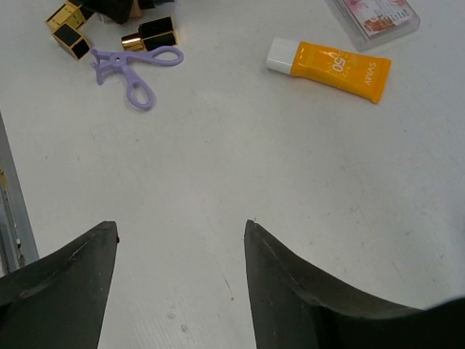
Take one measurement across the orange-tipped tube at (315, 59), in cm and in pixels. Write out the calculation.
Real size: about 11.5 cm
Opposite edges: (272, 45), (385, 82)
Size in pixels = sqrt((385 - 272)^2 + (82 - 45)^2) = 119 px
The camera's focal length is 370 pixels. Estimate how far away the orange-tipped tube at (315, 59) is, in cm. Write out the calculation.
Depth = focal length * real size / size in pixels = 370 * 11.5 / 119 = 35.8 cm
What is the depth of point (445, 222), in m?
0.312
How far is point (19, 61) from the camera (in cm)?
45.6
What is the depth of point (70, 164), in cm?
39.4
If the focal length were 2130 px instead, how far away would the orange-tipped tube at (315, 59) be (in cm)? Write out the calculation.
Depth = focal length * real size / size in pixels = 2130 * 11.5 / 119 = 205.8 cm
